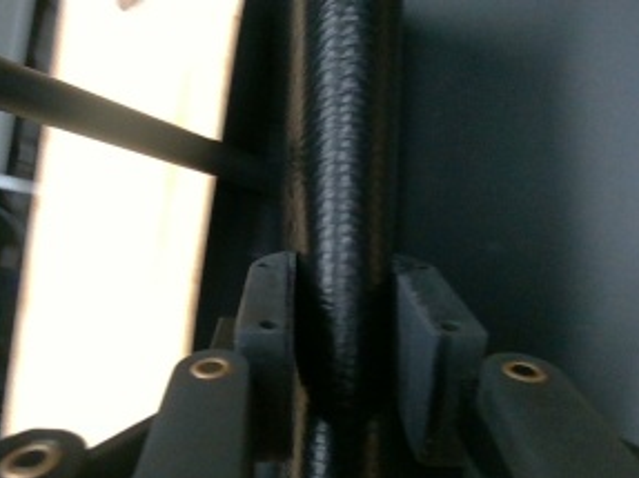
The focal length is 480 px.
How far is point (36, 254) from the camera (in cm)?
32.8
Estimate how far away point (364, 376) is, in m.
0.094
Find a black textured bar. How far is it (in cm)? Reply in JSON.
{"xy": [346, 32], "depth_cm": 10.1}
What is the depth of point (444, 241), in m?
0.155
